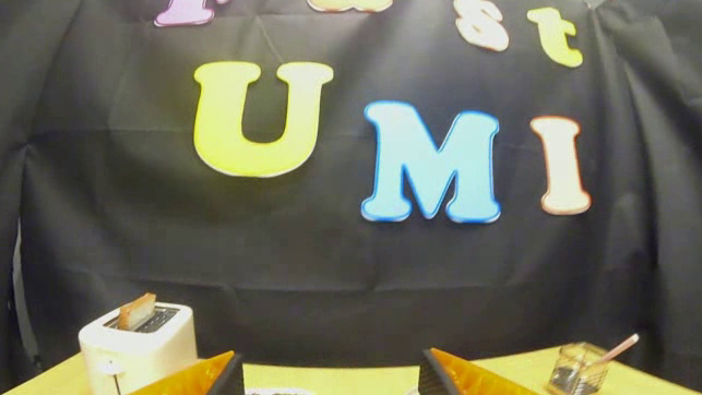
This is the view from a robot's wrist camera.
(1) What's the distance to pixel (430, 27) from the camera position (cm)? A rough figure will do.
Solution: 80cm.
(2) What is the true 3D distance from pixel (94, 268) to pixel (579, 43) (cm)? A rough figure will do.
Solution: 153cm.
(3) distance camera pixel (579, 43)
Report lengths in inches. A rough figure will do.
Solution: 35in.
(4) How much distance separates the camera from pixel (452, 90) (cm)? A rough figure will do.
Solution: 79cm.
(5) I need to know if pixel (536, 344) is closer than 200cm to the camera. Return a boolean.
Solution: True
